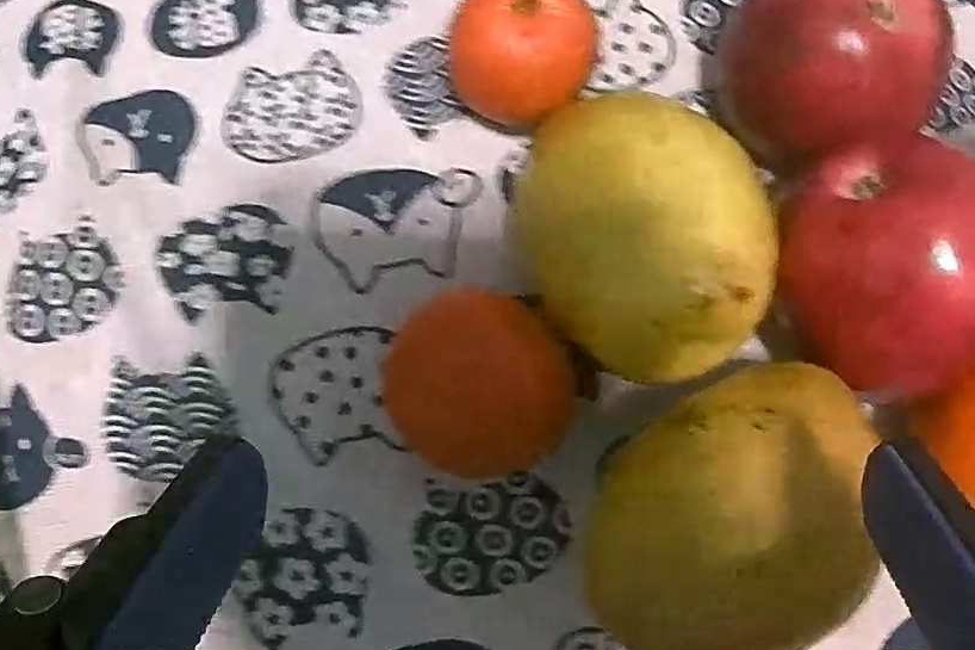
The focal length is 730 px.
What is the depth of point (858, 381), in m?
0.170
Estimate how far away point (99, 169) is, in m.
0.189
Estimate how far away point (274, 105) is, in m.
0.213
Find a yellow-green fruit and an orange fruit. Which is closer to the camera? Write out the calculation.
Yellow-green fruit: at (640, 212), depth: about 15.5 cm
Orange fruit: at (521, 35), depth: about 19.0 cm
Compare the depths: 15.5 < 19.0
Answer: yellow-green fruit
